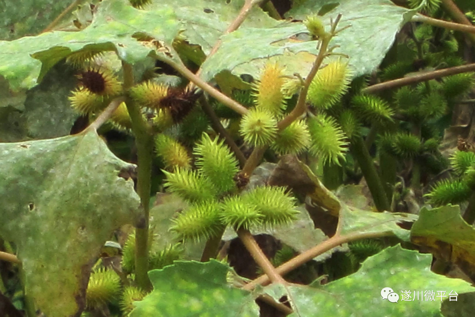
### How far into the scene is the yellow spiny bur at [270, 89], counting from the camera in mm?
367 mm

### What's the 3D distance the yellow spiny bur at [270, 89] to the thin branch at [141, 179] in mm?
70 mm

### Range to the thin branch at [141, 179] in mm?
393 mm

